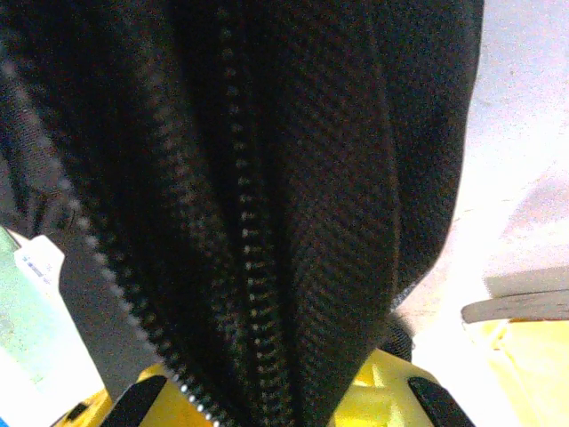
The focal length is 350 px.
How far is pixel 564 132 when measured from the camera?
89 millimetres

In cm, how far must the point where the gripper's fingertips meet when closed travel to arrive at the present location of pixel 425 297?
7.3

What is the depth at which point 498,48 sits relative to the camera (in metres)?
0.088

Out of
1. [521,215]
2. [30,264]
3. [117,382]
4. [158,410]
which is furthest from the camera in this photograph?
[30,264]

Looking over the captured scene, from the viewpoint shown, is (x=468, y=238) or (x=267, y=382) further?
(x=468, y=238)

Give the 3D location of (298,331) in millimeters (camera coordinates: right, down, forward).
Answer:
(3, 20, 59)

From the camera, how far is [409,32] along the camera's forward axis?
2.63 inches

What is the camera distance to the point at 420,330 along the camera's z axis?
0.151 meters

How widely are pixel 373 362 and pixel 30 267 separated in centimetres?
48.6

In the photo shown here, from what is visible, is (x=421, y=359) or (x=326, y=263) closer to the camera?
(x=326, y=263)

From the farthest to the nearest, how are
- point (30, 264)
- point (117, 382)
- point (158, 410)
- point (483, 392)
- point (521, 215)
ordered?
1. point (30, 264)
2. point (117, 382)
3. point (483, 392)
4. point (521, 215)
5. point (158, 410)

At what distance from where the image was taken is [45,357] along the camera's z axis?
442 mm

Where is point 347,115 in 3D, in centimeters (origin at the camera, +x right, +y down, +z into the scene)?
(1.0, -1.5, 5.4)

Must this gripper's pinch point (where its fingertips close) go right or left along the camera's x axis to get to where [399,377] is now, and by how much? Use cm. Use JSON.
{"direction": "right", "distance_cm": 2.0}

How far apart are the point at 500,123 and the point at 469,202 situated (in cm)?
2.7

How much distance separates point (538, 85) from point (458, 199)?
0.038 m

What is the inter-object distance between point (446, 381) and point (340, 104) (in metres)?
0.155

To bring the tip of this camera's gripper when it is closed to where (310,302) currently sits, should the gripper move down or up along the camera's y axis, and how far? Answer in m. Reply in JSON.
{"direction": "up", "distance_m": 0.019}

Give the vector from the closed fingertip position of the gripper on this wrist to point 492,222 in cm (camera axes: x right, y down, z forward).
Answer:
(6.6, -3.1, 1.7)

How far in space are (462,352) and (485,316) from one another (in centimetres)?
3.3

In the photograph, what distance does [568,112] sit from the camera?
8.7 centimetres

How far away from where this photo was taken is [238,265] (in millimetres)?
57

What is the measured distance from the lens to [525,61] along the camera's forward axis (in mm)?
86

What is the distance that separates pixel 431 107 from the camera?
7.3 cm

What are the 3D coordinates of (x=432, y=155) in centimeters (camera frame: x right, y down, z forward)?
(3.2, -1.3, 7.5)

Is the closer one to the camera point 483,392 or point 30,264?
point 483,392
